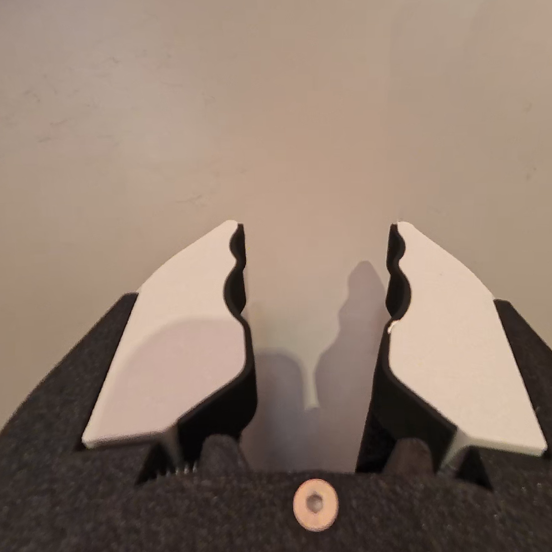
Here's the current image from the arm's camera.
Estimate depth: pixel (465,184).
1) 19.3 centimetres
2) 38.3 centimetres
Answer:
1
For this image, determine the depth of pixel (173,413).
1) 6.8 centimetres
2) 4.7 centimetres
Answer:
1
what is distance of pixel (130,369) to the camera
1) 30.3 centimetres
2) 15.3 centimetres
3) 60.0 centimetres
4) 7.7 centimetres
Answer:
4
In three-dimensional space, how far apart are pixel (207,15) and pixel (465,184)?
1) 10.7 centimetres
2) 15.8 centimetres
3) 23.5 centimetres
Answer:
3
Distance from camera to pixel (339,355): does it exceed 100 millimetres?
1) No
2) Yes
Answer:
2
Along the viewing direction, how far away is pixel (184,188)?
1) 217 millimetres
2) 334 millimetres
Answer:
1
